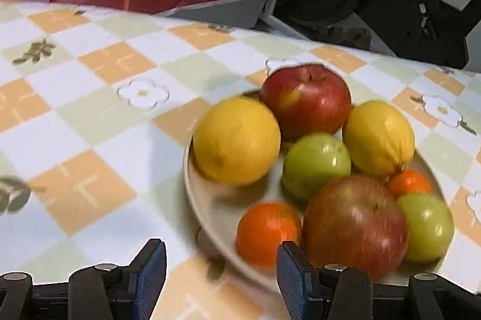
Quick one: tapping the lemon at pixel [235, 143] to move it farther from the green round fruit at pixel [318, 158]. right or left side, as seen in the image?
right

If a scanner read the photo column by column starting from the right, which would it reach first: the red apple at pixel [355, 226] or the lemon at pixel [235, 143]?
the red apple

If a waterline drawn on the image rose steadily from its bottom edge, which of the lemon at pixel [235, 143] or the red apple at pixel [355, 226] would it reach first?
the red apple

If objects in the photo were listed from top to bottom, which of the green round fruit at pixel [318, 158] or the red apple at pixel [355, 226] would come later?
the red apple

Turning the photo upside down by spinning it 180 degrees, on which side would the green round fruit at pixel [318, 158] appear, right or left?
left

